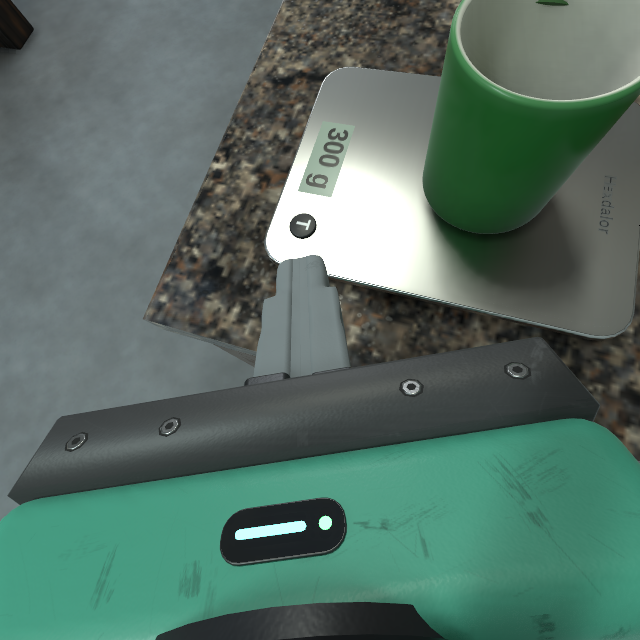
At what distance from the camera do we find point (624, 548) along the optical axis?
0.045m

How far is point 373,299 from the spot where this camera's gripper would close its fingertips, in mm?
84

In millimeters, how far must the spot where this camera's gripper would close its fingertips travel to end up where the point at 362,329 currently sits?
80

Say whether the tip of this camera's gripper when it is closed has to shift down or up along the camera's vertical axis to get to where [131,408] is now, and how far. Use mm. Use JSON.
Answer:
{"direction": "down", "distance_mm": 40}

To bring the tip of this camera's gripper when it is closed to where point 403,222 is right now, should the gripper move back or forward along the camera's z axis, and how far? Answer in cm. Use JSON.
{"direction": "forward", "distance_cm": 6.6}

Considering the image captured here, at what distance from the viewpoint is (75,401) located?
1214 millimetres

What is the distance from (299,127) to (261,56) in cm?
8.7

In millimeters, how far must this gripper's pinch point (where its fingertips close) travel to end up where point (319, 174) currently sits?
116

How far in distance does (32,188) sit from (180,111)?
0.696 meters

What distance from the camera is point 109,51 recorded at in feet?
5.573

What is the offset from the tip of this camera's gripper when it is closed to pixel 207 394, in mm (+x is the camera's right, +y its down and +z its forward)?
(-18, 36, -82)

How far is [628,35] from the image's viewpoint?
151mm

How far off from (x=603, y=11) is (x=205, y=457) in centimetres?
23.1

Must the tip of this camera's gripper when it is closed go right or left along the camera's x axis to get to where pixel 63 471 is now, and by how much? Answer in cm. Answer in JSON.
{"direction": "left", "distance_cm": 4.3}

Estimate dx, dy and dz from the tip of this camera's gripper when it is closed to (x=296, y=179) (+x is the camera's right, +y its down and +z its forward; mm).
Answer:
(-9, -77, 85)

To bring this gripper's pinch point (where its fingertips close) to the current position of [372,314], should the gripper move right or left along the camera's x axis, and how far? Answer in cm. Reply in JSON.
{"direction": "right", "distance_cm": 4.1}

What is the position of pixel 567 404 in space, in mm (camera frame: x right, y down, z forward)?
(43, 15, 63)

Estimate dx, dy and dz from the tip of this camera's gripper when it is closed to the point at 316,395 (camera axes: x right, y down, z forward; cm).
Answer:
(0.6, 3.5, -8.9)

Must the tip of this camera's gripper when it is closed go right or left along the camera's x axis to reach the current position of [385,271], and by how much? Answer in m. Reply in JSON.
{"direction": "right", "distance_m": 0.047}

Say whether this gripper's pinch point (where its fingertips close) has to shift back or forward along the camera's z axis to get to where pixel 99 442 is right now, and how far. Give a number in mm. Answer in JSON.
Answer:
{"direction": "back", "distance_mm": 88}
